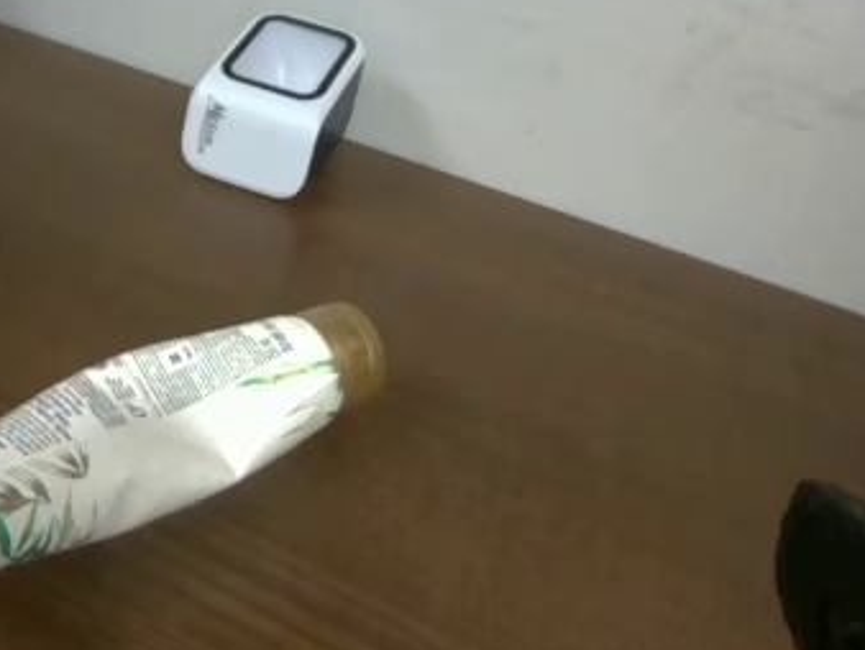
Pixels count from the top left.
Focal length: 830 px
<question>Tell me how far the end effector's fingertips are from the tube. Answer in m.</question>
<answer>approx. 0.222 m</answer>
